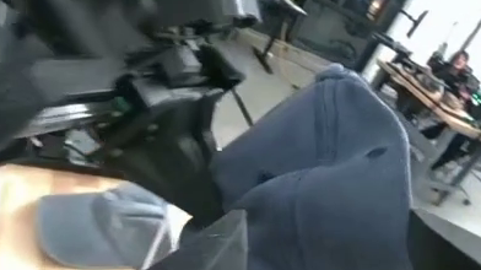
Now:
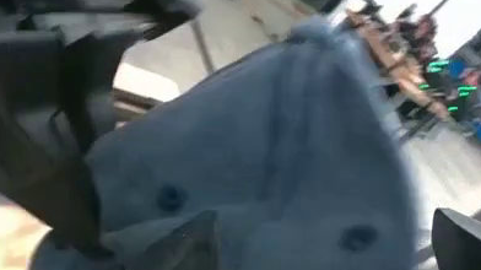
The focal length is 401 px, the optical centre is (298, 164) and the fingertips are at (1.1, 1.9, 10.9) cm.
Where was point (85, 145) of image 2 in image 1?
[207, 160]
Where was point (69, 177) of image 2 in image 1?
[203, 180]
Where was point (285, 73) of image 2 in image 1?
[319, 95]
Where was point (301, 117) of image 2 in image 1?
[334, 117]
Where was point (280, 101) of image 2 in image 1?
[319, 110]
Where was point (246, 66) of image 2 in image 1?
[293, 99]
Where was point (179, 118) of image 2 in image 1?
[261, 133]
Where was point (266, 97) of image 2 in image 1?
[311, 110]
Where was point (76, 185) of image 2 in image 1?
[206, 184]
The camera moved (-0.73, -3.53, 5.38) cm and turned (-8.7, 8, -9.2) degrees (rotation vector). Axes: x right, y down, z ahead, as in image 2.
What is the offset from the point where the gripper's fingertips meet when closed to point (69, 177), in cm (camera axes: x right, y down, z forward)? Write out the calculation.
In image 1: (203, 180)
Lens distortion: small
Without the rotation = (203, 180) rotated by (8.7, -8, 9.2) degrees = (144, 97)
Parallax in y = 97 - 177 = -80 px
Pixels from centre = 97 - 164 = -67 px
Depth = (focal length · move down - pixels from centre · move ahead) / parallax = (401 · (-3.53) - (-67) · 5.38) / (-80) = (-1415.53 - (-360.46)) / (-80) = -1055.07 / (-80) = 13.2 cm
Right of the camera = (x - centre x) · depth / focal length = (69 - 298) · 13.2 / 401 = -7.5 cm
Down from the camera = (y - centre y) · depth / focal length = (177 - 164) · 13.2 / 401 = 0.4 cm
Offset = (right, down, depth) - fingertips = (-7.5, 0.4, 13.2) - (1.1, 1.9, 10.9) = (-8.6, -1.5, 2.3) cm
Between the fingers? no
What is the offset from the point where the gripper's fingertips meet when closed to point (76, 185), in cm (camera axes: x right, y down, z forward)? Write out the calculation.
In image 1: (206, 184)
Lens distortion: small
Without the rotation = (206, 184) rotated by (8.7, -8, 9.2) degrees = (147, 102)
Parallax in y = 102 - 185 = -83 px
Pixels from centre = 102 - 164 = -62 px
Depth = (focal length · move down - pixels from centre · move ahead) / parallax = (401 · (-3.53) - (-62) · 5.38) / (-83) = (-1415.53 - (-333.56)) / (-83) = -1081.97 / (-83) = 13.0 cm
Right of the camera = (x - centre x) · depth / focal length = (76 - 298) · 13.0 / 401 = -7.2 cm
Down from the camera = (y - centre y) · depth / focal length = (185 - 164) · 13.0 / 401 = 0.7 cm
Offset = (right, down, depth) - fingertips = (-7.2, 0.7, 13.0) - (1.1, 1.9, 10.9) = (-8.3, -1.2, 2.1) cm
Between the fingers? no
